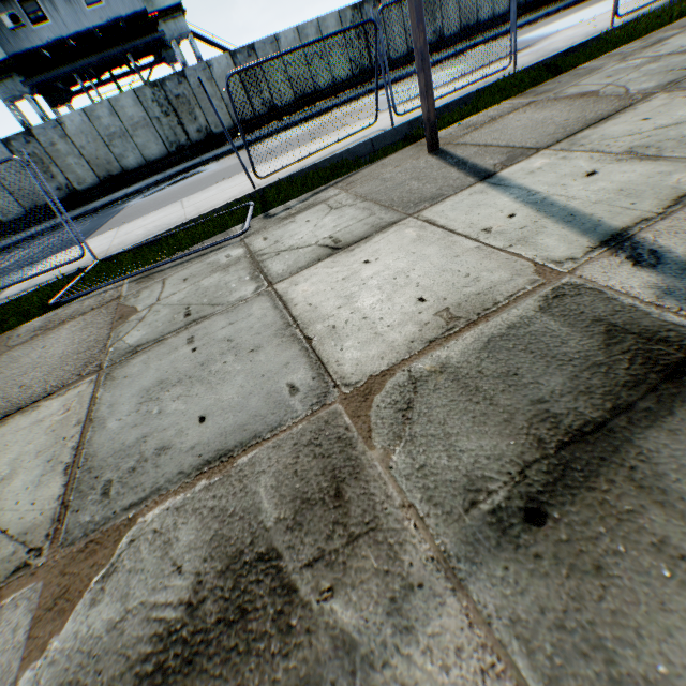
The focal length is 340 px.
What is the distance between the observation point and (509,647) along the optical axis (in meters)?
1.19

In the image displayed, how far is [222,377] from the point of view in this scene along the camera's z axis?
2869 millimetres

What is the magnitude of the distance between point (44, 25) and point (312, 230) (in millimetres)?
22536

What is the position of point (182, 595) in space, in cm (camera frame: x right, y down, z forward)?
(-77, 122, 165)

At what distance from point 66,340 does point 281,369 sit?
12.0 feet

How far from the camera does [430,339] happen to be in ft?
8.06

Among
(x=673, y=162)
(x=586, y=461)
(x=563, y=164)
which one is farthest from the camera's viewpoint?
(x=563, y=164)

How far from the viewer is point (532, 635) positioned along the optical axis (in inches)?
47.1

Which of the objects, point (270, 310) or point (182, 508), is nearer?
point (182, 508)

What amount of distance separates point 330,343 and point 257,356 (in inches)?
26.2

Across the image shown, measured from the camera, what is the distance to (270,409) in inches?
95.0

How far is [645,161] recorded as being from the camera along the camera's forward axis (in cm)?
343

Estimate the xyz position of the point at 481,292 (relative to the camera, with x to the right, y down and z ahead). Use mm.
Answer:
(1084, -397, 2678)

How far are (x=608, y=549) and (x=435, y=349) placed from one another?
52.8 inches

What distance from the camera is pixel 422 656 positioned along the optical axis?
1239mm

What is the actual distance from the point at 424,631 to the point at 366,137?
31.2 ft

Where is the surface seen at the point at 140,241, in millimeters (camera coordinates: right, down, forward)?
(-4418, -2215, 7500)

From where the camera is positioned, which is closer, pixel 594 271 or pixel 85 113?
pixel 594 271

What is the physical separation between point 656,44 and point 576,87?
7.76ft

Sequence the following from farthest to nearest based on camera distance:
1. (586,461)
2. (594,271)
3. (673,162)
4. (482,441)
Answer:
(673,162)
(594,271)
(482,441)
(586,461)

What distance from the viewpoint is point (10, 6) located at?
51.5 feet

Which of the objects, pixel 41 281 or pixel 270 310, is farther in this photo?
pixel 41 281

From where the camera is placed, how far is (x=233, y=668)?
1.38m
